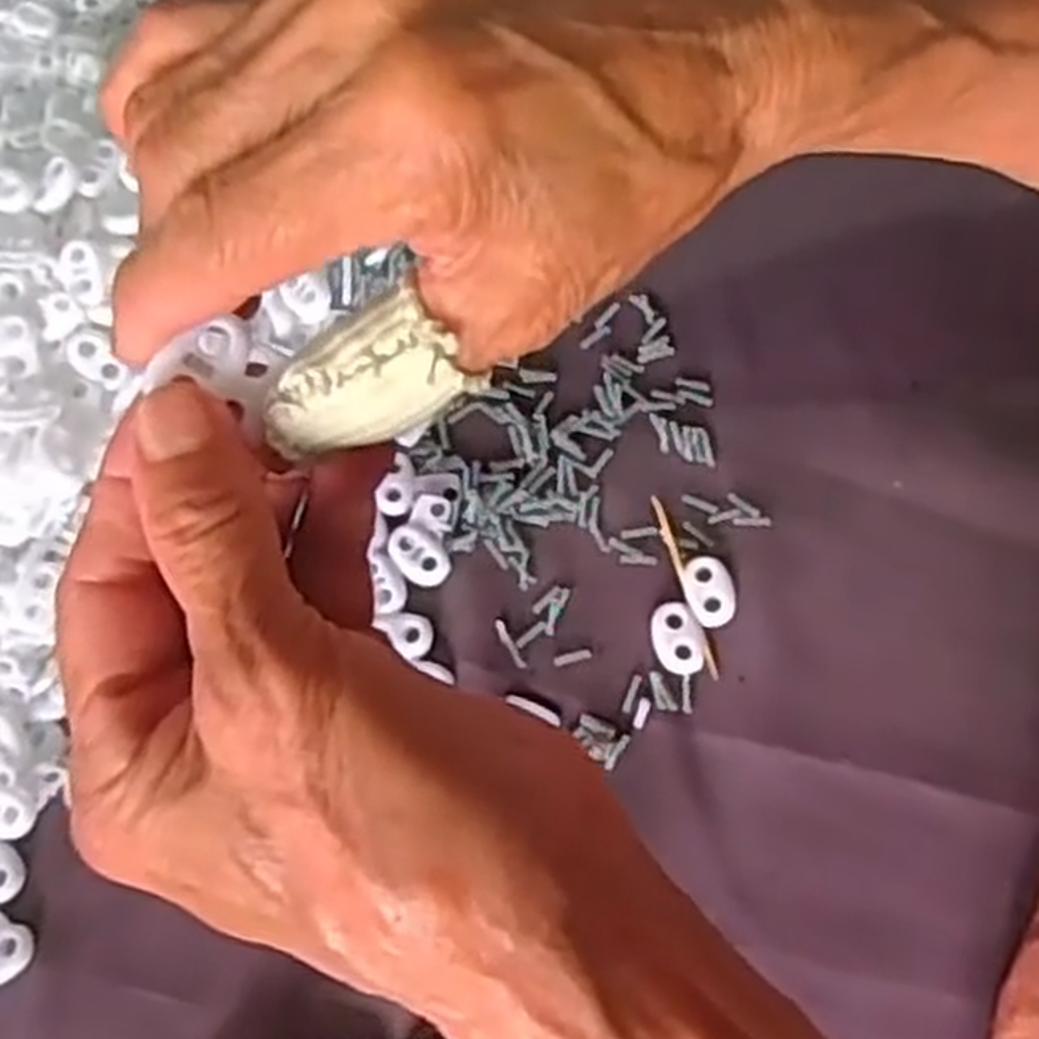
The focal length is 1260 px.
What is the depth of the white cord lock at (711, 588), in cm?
40.6
